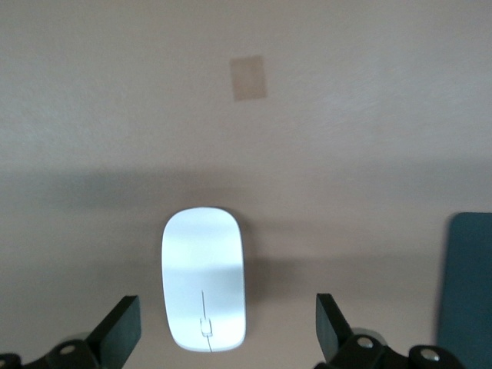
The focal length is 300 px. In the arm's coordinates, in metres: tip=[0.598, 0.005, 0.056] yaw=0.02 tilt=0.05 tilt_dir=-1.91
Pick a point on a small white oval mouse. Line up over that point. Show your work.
Small white oval mouse: pixel (202, 245)
Going straight down, the gripper lands at: (235, 265)
Offset right in the image ~ -0.023 m
Offset up in the image ~ 0.015 m
Image right, in the arm's axes = (cos(yaw), sin(yaw)) = (cos(0.02), sin(0.02)) = (1.000, 0.020)
Image up, in the arm's axes = (-sin(yaw), cos(yaw)) = (-0.020, 1.000)
Move = offset right * image right + offset up * image up = -0.023 * (1.000, 0.020) + 0.015 * (-0.020, 1.000) = (-0.023, 0.015) m
New position = tip + move = (0.598, 0.005) + (-0.023, 0.015) = (0.575, 0.020) m
Length of the move = sqrt((-0.023)**2 + 0.015**2) = 0.027 m
Lined up before moving (within 0.02 m)? 0.027 >= 0.02, so no
